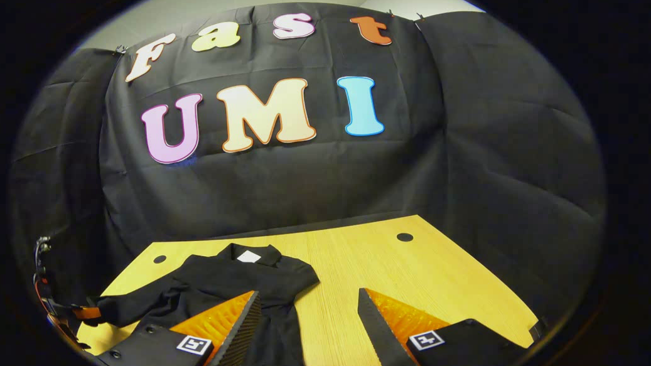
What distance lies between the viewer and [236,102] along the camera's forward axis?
67.0 centimetres

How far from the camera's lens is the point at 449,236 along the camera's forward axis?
3.200 feet

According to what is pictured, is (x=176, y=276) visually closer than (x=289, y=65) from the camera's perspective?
Yes

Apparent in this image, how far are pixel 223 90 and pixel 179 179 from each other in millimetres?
426

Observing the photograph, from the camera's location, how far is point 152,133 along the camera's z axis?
1.957ft

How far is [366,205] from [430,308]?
1.972 ft

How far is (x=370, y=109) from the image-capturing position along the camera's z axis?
0.798 m

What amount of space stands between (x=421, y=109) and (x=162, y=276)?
1.219 metres

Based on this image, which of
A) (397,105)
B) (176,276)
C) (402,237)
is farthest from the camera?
(397,105)

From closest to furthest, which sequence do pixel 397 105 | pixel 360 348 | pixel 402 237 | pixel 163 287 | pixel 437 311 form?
1. pixel 360 348
2. pixel 437 311
3. pixel 163 287
4. pixel 402 237
5. pixel 397 105

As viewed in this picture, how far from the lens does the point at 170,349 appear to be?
3.6 cm

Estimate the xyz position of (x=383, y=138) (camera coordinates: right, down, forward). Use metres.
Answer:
(0.240, -0.216, 0.825)

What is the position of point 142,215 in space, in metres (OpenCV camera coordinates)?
(-0.799, 0.116, 0.632)

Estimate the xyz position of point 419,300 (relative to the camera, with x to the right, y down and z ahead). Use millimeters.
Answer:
(196, 247, 316)

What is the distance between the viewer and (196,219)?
703mm

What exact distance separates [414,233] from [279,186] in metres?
0.508

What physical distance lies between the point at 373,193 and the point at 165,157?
87.4 cm

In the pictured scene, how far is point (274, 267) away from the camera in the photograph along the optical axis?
1.508ft

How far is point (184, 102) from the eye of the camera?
2.019ft

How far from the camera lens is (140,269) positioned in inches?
15.14

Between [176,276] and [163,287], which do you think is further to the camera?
[176,276]

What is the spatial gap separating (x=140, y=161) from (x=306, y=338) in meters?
0.916
